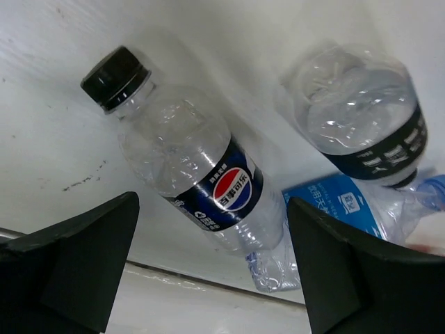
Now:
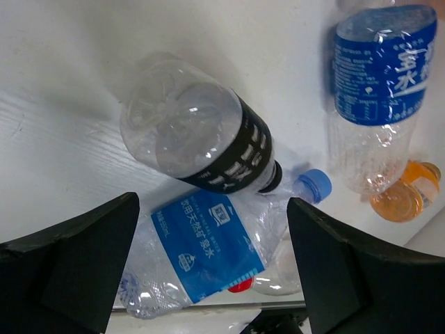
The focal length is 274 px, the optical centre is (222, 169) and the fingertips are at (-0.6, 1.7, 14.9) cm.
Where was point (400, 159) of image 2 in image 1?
out of view
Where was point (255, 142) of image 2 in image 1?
[420, 127]
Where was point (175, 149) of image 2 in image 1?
[342, 125]
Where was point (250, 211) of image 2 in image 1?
[381, 204]
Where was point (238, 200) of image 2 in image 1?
[369, 190]
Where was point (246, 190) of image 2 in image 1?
[391, 178]
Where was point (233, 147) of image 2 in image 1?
[404, 128]
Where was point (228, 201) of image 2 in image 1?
[358, 191]
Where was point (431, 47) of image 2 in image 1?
out of view
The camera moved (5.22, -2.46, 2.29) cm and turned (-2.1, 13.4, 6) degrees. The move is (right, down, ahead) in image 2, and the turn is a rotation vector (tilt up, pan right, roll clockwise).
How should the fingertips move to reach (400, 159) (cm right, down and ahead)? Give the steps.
In image 1: out of view, so can't triangulate
Estimated depth: about 25.0 cm
Right of the camera: about 16.4 cm
Down from the camera: about -0.9 cm
From the fingertips = (right, down, depth) - fingertips = (16.4, -0.9, 25.0) - (-0.6, 1.7, 14.9) = (17.0, -2.6, 10.1) cm
Between the fingers? no
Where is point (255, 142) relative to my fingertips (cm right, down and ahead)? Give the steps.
In image 1: (420, 127)
Lens distortion: small
With the camera's turn undone = (420, 127) rotated by (2.1, -13.4, -6) degrees = (331, 107)
Parallax in x = 331 - 255 = 76 px
Pixels from centre = 331 - 222 = 109 px
Depth = (focal length * move right - pixels from centre * move ahead) / parallax = (274 * 5.22 - 109 * 2.29) / 76 = (1430.28 - 249.61) / 76 = 1180.67 / 76 = 15.5 cm
Right of the camera = (x - centre x) * depth / focal length = (255 - 222) * 15.5 / 274 = 1.9 cm
Down from the camera = (y - centre y) * depth / focal length = (142 - 169) * 15.5 / 274 = -1.5 cm
From the fingertips = (right, down, depth) - fingertips = (1.9, -1.5, 15.5) - (-0.6, 1.7, 14.9) = (2.5, -3.2, 0.6) cm
Between the fingers? no
